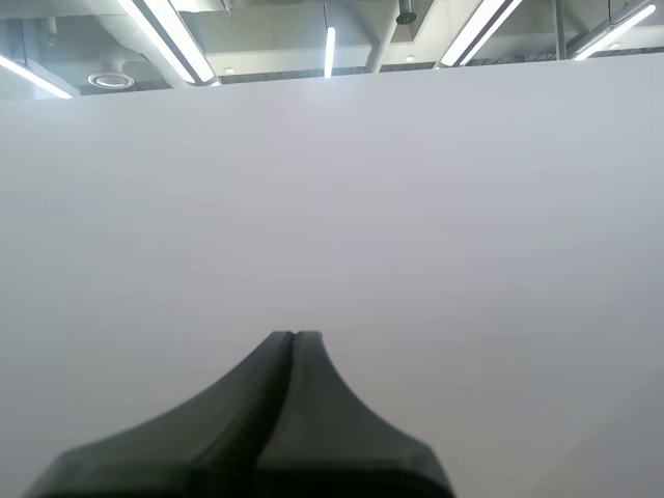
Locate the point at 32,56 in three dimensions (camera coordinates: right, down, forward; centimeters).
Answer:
(-228.9, -143.1, 298.5)

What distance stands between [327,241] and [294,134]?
0.132m

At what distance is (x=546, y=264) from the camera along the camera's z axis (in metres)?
0.484

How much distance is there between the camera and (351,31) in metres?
3.470

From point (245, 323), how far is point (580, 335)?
1.330 feet

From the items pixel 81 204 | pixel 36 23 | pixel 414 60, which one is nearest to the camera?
pixel 81 204

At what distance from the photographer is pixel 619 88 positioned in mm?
483

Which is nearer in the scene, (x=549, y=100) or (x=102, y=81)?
(x=549, y=100)

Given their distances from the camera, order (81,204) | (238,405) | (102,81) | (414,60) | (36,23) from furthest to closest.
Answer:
(414,60) > (102,81) > (36,23) > (81,204) > (238,405)

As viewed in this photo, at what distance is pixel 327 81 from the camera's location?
18.80 inches

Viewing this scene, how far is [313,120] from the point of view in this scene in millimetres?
476

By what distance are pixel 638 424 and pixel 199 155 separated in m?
0.627

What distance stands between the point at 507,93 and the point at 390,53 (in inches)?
155.05

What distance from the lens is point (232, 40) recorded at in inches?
133.97

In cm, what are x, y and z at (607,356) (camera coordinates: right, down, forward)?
(32.8, 13.3, 49.0)

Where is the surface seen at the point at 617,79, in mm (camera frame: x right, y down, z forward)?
(337, -204, 483)

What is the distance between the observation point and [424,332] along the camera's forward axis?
48.1 cm

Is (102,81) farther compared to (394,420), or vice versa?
(102,81)

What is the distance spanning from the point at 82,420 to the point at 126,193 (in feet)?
0.903

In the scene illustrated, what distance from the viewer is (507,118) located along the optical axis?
0.479 metres

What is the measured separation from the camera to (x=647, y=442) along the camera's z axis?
0.495m

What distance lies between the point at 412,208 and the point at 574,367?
0.916ft

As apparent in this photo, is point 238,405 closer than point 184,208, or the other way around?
point 238,405
